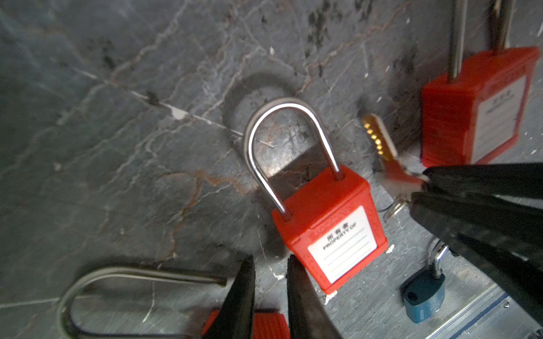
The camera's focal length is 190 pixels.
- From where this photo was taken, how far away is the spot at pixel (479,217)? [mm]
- 62 mm
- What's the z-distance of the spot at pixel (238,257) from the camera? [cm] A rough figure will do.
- 9 cm
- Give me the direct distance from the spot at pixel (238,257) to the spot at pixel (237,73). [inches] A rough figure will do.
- 3 in
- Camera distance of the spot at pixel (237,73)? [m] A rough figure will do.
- 0.06 m
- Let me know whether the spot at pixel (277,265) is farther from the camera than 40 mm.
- yes
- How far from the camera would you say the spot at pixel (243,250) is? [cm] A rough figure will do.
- 9 cm
